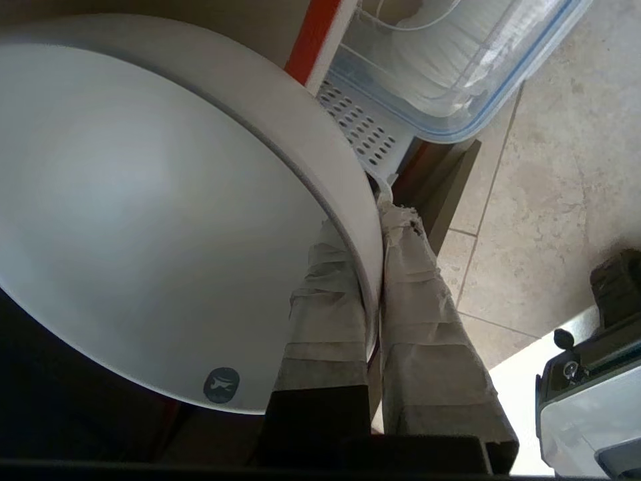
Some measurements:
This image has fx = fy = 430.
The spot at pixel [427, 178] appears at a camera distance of 60.0 cm.
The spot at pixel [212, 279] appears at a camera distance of 16.7 cm.
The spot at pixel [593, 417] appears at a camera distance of 49.9 cm.
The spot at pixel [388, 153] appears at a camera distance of 46.3 cm.
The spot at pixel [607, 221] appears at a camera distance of 60.8 cm.
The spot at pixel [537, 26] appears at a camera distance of 27.0 cm.
